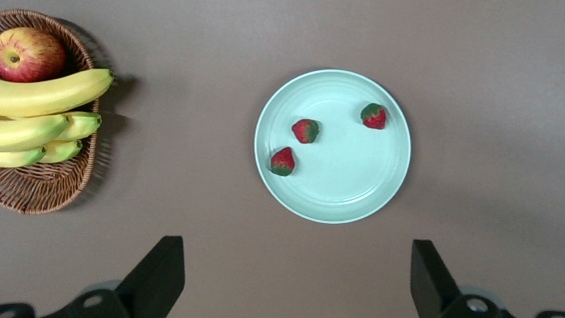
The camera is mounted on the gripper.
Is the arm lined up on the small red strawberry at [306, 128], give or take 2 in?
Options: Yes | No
Yes
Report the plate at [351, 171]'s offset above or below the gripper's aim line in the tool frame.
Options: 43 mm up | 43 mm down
43 mm down
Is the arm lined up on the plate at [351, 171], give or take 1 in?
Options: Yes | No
No
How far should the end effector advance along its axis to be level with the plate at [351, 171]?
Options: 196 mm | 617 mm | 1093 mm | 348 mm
348 mm
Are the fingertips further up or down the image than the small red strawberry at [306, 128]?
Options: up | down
down
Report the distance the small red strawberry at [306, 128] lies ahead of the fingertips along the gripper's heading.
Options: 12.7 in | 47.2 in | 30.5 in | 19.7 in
12.7 in
